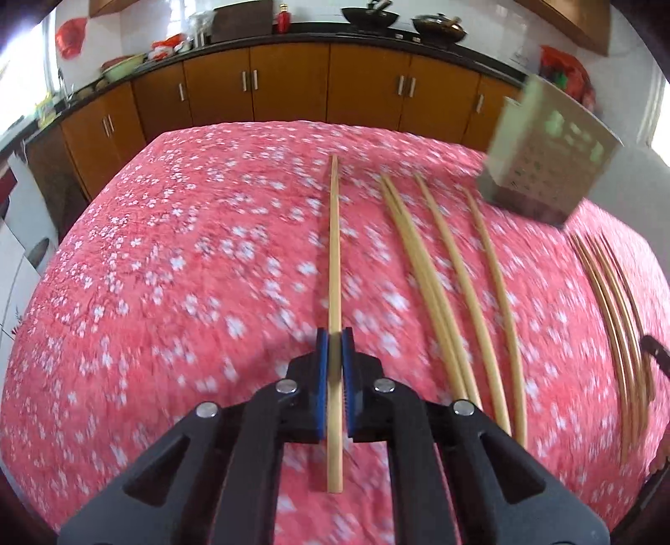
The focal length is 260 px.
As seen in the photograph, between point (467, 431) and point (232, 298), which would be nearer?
point (467, 431)

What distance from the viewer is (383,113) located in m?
1.122

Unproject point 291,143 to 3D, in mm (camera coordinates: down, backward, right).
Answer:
(-148, -263, -49)

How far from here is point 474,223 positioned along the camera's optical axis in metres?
0.203

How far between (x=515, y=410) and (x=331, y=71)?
4.417ft

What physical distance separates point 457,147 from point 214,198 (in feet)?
1.030

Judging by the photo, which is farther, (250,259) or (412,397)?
(250,259)

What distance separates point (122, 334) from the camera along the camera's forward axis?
0.119 m

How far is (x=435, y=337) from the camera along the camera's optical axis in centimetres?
13.6

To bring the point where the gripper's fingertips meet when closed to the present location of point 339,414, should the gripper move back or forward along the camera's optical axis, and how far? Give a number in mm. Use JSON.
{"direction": "back", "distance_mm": 26}

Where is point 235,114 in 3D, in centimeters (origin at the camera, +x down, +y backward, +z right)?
(-85.3, -111.7, -53.1)

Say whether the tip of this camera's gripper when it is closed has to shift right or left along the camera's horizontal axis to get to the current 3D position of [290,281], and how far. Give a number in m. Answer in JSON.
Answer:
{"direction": "left", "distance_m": 0.026}

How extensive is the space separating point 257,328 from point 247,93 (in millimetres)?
1359

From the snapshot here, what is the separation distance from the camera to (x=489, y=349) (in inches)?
4.99

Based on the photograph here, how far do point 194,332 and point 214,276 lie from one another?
4.0 cm

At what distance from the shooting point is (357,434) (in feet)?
0.215

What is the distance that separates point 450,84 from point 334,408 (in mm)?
1437

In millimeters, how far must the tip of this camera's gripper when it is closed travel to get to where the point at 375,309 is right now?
32

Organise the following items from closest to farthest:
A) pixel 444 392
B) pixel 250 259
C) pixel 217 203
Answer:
pixel 444 392 → pixel 250 259 → pixel 217 203

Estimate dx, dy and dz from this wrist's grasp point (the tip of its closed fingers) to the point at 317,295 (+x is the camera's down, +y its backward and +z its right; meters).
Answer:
(-0.022, -0.018, -0.010)

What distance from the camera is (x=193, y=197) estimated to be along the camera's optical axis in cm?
19.9

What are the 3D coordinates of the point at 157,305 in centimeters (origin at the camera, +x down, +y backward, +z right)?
(2.0, -13.4, -11.2)

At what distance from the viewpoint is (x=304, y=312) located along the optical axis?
0.141 m

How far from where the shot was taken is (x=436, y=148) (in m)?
0.286

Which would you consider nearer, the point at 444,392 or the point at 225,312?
the point at 444,392

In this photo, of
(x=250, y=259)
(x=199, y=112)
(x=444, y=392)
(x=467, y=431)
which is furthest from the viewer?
(x=199, y=112)

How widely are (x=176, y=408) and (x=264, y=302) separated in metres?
0.079
